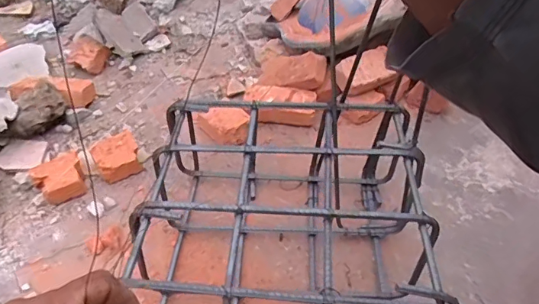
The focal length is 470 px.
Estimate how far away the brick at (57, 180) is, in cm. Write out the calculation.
Opposite edges: (32, 181), (80, 161)
True size ~ 9.7 cm
Size in the image = sqrt((80 - 32)**2 + (181 - 161)**2) = 52 px
Depth = focal length * true size / size in the image = 470 * 9.7 / 52 = 87.7 cm
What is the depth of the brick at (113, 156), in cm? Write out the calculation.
Opposite edges: (95, 164), (138, 146)
True size ~ 9.2 cm
Size in the image = sqrt((138 - 95)**2 + (164 - 146)**2) = 47 px
Depth = focal length * true size / size in the image = 470 * 9.2 / 47 = 92.0 cm
